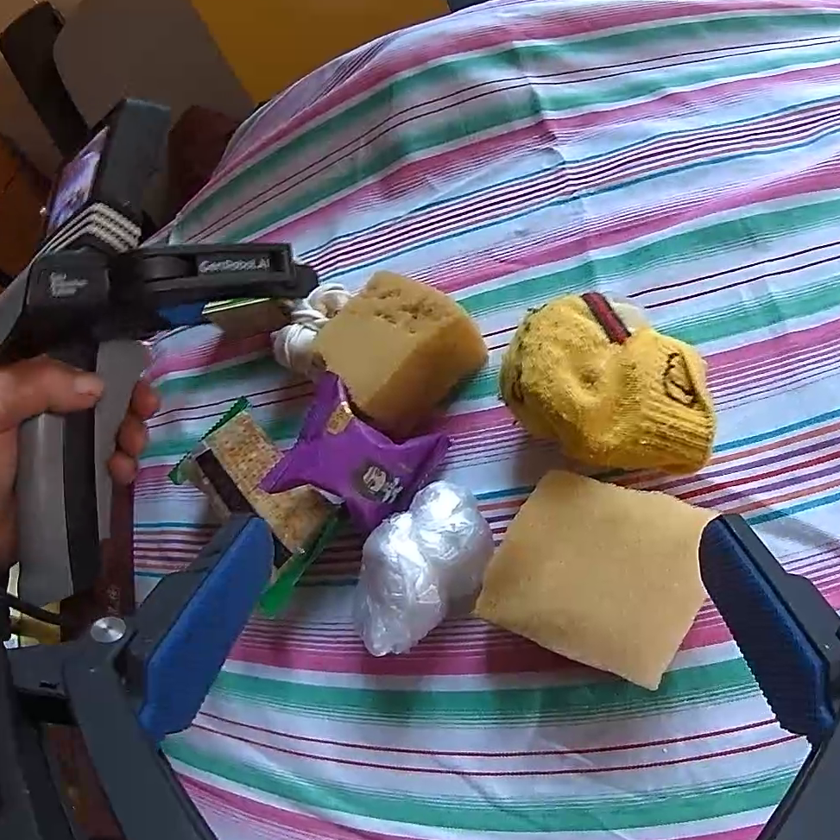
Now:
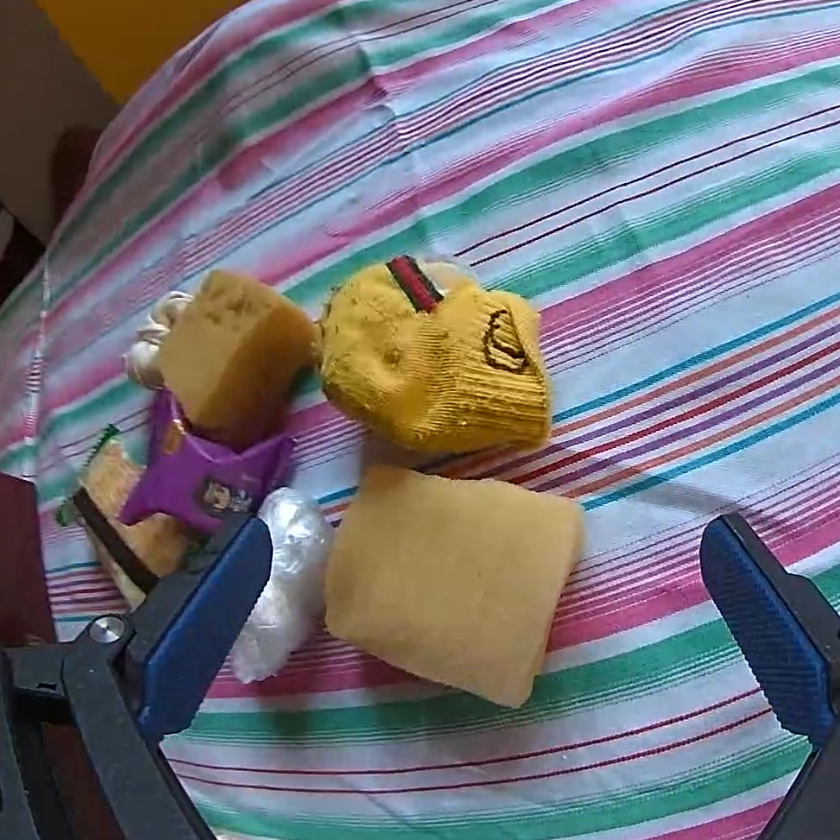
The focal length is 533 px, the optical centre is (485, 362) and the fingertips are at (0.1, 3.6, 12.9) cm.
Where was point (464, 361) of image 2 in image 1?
[648, 390]
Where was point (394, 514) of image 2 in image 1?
[571, 513]
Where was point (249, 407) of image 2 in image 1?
[415, 402]
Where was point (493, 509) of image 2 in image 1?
[663, 519]
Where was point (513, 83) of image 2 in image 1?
[675, 151]
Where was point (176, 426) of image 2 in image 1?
[343, 409]
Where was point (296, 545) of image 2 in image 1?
[456, 533]
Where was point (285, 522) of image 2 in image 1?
[447, 511]
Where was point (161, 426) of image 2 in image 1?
[324, 406]
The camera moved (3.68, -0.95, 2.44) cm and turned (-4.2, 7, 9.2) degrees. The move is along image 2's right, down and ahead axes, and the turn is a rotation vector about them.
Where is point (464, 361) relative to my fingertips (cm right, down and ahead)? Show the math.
In image 1: (648, 390)
Lens distortion: small
Corrected for the turn = (648, 390) rotated by (4.2, -7, -9.2) degrees = (579, 330)
Shift in x = 579 - 464 = 115 px
Pixels from centre = 579 - 485 = 94 px
Depth = (focal length * move right - pixels from centre * move ahead) / shift = (533 * 3.68 - 94 * 2.44) / 115 = (1961.44 - 229.36) / 115 = 1732.08 / 115 = 15.1 cm
Right of the camera = (x - centre x) * depth / focal length = (464 - 485) * 15.1 / 533 = -0.6 cm
Down from the camera = (y - centre y) * depth / focal length = (361 - 362) * 15.1 / 533 = 0.0 cm
Offset = (right, down, depth) - fingertips = (-0.6, 0.0, 15.1) - (0.1, 3.6, 12.9) = (-0.7, -3.6, 2.2) cm
Between the fingers? no
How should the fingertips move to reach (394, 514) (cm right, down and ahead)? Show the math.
In image 1: (571, 513)
Lens distortion: small
Corrected for the turn = (571, 513) rotated by (4.2, -7, -9.2) degrees = (524, 460)
Shift in x = 524 - 394 = 130 px
Pixels from centre = 524 - 485 = 39 px
Depth = (focal length * move right - pixels from centre * move ahead) / shift = (533 * 3.68 - 39 * 2.44) / 130 = (1961.44 - 95.16) / 130 = 1866.28 / 130 = 14.4 cm
Right of the camera = (x - centre x) * depth / focal length = (394 - 485) * 14.4 / 533 = -2.5 cm
Down from the camera = (y - centre y) * depth / focal length = (514 - 362) * 14.4 / 533 = 4.1 cm
Offset = (right, down, depth) - fingertips = (-2.5, 4.1, 14.4) - (0.1, 3.6, 12.9) = (-2.6, 0.5, 1.5) cm
Between the fingers? maybe
